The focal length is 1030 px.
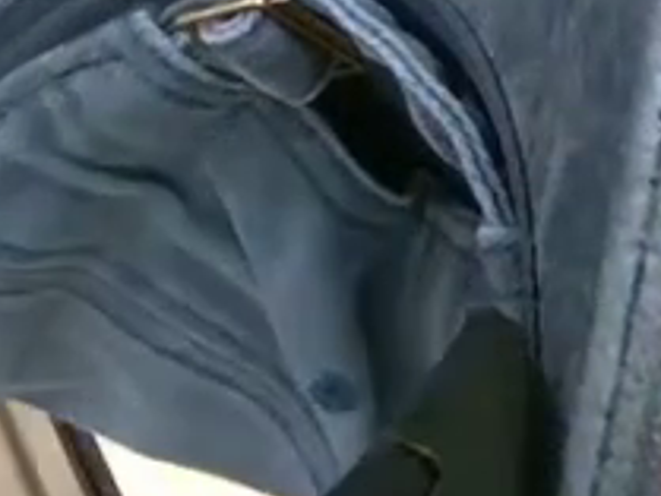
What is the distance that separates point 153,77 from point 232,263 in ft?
0.102

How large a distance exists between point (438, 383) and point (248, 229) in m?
0.079

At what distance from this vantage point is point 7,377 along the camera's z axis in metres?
0.177

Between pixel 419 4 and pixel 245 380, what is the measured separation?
0.065m

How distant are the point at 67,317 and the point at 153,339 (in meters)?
0.015

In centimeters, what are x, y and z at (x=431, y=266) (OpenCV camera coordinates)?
(1.5, 0.3, 14.8)

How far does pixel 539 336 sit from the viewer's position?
94mm

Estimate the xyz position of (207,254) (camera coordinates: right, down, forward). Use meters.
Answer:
(-0.019, 0.001, 0.167)

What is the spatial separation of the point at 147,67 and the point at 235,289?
0.120 feet

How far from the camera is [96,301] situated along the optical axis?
6.79 inches

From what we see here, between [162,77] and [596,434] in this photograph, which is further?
[162,77]

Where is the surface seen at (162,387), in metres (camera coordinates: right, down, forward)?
(-0.026, 0.022, 0.172)

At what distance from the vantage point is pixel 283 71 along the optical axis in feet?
0.499

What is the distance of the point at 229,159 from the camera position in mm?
162

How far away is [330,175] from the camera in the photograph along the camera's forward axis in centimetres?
15.6

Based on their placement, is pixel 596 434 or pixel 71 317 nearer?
pixel 596 434

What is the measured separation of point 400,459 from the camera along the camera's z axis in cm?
7.2

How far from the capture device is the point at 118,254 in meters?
0.170

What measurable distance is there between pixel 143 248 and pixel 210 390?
0.025m

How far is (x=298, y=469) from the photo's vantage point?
16.2cm
